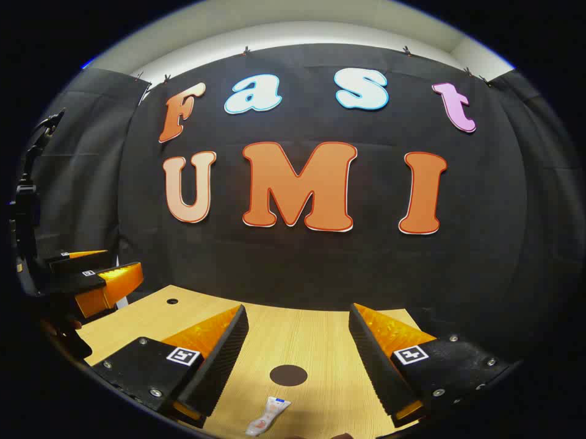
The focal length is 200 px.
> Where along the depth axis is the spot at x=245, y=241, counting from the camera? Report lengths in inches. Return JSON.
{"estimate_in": 27.9}
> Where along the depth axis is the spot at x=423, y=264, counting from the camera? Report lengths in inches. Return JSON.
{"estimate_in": 23.9}
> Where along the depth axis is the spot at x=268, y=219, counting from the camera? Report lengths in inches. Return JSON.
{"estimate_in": 26.3}
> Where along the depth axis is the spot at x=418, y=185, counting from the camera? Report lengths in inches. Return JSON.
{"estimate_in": 21.5}
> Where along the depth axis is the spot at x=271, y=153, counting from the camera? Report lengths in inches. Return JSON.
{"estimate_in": 24.4}
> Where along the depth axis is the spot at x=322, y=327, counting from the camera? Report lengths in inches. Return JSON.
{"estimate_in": 23.1}
